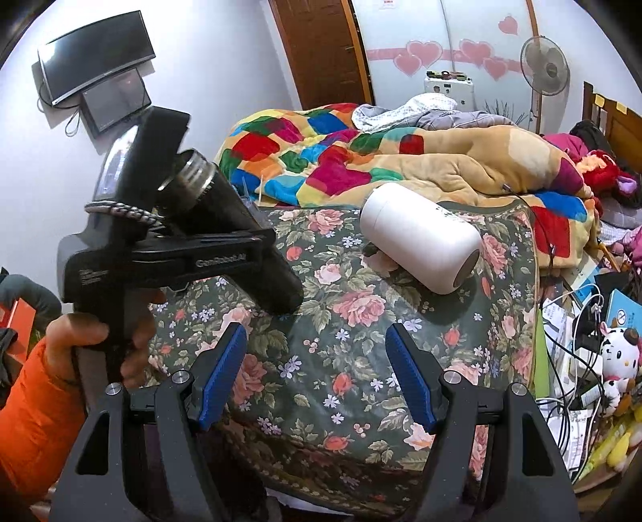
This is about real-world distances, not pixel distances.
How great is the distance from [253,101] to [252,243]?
7.818 feet

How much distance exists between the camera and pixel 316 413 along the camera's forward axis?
0.22 meters

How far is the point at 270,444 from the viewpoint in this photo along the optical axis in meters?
0.31

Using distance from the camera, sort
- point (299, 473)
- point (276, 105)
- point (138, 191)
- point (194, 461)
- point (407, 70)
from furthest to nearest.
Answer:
point (276, 105) > point (407, 70) > point (299, 473) > point (138, 191) > point (194, 461)

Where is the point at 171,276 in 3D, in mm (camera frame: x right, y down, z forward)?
(-71, 6, 110)

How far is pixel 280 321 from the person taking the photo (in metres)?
0.30

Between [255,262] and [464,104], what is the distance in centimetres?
184.6

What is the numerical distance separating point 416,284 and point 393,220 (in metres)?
0.08

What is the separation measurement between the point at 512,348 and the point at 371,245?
0.25 meters

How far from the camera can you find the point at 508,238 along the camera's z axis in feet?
1.01

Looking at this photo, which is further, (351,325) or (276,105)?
(276,105)

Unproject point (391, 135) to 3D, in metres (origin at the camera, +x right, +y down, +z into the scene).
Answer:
(0.255, -0.421, 0.694)

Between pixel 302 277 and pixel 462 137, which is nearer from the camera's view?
pixel 302 277

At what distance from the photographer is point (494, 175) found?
1.491ft

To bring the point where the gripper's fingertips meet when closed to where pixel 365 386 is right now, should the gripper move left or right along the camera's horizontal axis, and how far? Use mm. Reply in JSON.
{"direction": "right", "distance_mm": 51}

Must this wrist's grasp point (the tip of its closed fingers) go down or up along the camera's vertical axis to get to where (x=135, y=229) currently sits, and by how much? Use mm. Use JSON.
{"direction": "up", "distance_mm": 53}

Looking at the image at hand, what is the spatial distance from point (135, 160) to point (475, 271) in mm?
342

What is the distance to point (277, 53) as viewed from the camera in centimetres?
203.6

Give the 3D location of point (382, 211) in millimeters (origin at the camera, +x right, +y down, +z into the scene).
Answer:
(78, -60, 266)

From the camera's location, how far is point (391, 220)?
10.11 inches

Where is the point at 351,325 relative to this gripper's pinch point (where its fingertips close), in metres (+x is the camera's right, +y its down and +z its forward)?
(0.042, 0.030, 0.142)

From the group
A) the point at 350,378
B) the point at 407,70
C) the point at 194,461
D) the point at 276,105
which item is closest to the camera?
the point at 194,461

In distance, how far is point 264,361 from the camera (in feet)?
0.88

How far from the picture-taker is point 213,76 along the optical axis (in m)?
1.42

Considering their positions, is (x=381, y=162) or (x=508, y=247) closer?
(x=508, y=247)

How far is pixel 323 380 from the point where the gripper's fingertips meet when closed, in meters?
0.14

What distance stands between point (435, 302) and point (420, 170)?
1.492 ft
